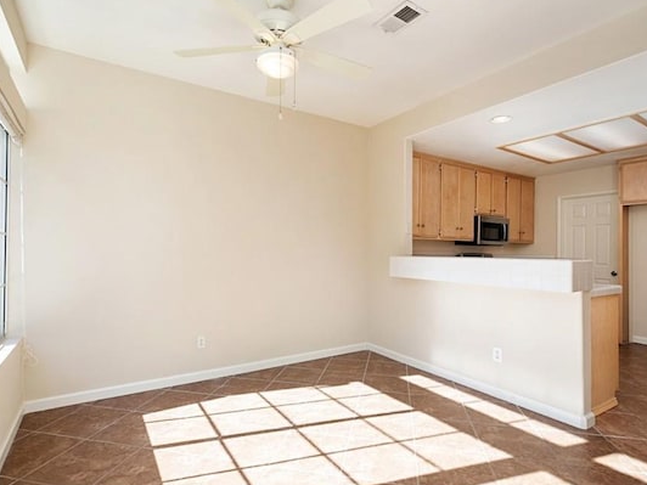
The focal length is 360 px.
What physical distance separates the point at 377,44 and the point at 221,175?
5.98ft

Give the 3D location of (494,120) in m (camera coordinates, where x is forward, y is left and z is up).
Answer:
(3.52, -1.63, 1.16)

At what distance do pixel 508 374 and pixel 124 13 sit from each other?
394 cm

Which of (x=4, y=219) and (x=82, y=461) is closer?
(x=82, y=461)

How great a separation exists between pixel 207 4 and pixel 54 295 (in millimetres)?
2405

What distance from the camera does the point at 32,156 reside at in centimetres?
275

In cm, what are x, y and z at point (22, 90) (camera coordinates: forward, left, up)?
(275, 229, 115)

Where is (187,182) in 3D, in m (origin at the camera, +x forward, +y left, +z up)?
(3.39, 1.27, 0.55)

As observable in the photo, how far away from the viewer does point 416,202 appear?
172 inches

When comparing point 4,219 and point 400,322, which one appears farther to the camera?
point 400,322

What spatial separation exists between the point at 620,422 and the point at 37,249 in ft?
14.7

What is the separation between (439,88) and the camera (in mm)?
3476

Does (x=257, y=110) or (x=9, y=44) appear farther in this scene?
(x=257, y=110)

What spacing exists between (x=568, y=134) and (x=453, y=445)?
3.41 m

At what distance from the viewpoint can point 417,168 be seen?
4434mm

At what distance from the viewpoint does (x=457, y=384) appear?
133 inches

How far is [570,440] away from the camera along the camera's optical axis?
2370 mm

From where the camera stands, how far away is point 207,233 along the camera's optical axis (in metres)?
3.48

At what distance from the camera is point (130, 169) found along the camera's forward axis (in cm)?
311

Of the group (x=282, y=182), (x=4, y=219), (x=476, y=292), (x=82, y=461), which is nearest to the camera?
(x=82, y=461)

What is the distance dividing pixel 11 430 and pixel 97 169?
1.95 m

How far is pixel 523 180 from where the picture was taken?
5776mm

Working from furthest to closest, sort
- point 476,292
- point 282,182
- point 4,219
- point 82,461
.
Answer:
point 282,182 → point 476,292 → point 4,219 → point 82,461
